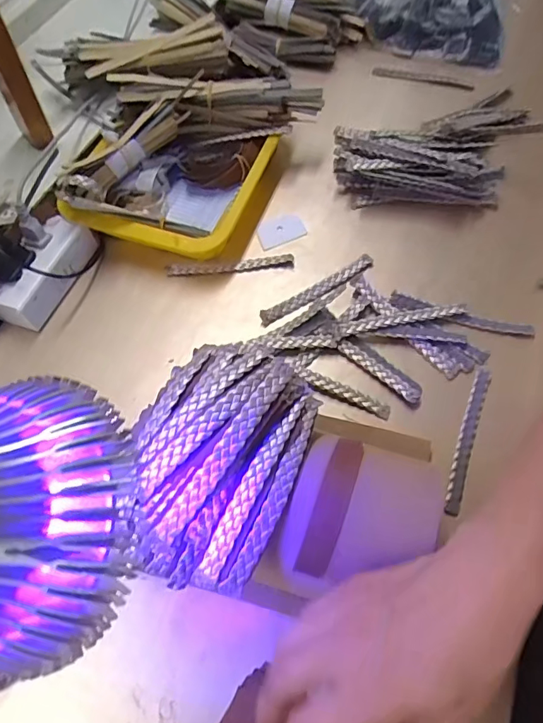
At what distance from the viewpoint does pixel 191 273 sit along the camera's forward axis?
0.520m

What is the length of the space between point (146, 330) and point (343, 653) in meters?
0.348

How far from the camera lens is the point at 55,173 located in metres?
0.510

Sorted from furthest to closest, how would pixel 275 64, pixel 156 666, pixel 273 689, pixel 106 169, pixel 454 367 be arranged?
pixel 275 64 > pixel 106 169 > pixel 454 367 > pixel 156 666 > pixel 273 689

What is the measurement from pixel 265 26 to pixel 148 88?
0.925 feet

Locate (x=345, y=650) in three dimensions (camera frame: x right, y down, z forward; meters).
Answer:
(0.034, 0.133, 0.226)

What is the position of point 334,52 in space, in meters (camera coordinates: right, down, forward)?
(0.089, -0.435, 0.691)

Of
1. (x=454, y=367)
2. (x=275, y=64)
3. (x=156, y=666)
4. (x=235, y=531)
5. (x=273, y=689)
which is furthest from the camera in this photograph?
(x=275, y=64)

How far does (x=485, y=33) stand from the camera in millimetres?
666

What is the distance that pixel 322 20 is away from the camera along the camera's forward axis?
69.5cm

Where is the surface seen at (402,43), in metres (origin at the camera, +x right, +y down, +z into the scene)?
(0.188, -0.456, 0.706)

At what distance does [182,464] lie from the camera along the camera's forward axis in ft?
0.933

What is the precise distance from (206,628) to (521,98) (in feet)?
2.384

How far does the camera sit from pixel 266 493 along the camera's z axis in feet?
0.949

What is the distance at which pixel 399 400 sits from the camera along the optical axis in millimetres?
443

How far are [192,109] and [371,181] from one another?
8.68 inches

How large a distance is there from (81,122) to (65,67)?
0.061 m

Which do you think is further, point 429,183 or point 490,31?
point 490,31

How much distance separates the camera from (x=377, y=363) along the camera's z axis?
458 millimetres

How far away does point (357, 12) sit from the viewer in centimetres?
70.2

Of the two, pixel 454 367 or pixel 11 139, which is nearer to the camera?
pixel 454 367

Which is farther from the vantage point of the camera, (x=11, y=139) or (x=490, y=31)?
(x=490, y=31)

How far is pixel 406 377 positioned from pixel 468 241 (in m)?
0.188
